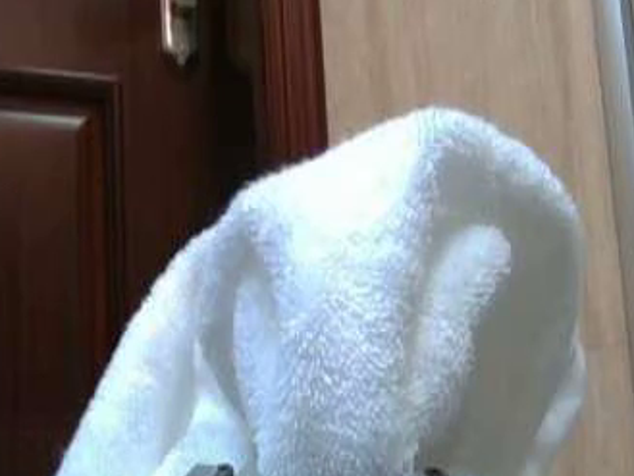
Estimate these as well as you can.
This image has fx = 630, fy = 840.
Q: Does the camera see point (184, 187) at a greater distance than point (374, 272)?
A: yes
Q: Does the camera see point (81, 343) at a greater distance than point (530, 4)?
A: no
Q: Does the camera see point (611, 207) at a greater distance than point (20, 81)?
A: yes
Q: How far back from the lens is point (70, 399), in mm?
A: 623
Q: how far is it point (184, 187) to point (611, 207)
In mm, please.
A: 609
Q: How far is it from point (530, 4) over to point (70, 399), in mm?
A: 708
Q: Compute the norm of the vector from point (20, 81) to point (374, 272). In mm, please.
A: 578
